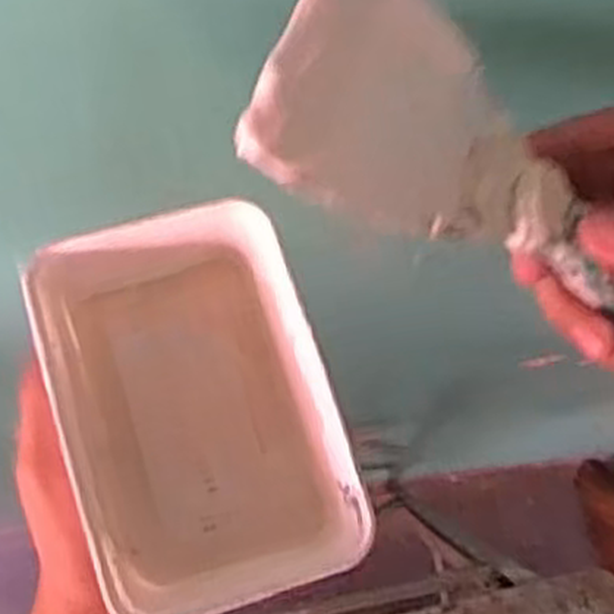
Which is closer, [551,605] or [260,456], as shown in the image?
[260,456]

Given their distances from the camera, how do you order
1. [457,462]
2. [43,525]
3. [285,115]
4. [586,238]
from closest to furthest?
[285,115] → [586,238] → [43,525] → [457,462]

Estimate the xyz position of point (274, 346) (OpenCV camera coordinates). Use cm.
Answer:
(-1.5, 1.8, 47.7)

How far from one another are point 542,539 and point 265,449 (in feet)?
5.36

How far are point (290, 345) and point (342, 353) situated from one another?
108.3cm

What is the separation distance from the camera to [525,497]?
1997 mm

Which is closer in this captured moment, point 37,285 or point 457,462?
point 37,285

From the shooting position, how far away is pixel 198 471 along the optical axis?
0.47 metres

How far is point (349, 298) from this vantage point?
1.57m

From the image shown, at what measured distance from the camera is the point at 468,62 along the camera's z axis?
32.9 cm

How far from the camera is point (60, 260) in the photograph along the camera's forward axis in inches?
17.59

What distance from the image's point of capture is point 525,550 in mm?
1982

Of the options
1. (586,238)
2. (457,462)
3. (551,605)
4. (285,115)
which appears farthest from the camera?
(457,462)

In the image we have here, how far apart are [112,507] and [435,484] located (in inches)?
62.55

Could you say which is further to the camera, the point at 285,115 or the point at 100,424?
the point at 100,424

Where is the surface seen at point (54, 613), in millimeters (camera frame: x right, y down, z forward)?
(-109, 131, 442)

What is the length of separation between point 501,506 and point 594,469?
19.1 cm

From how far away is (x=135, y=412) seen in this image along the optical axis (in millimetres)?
466

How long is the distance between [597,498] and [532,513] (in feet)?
0.41

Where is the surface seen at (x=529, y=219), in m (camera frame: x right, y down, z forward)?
(0.072, -0.028, 0.323)

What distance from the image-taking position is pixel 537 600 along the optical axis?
27.08 inches

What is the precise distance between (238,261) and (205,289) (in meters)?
0.02

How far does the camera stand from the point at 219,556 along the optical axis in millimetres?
459
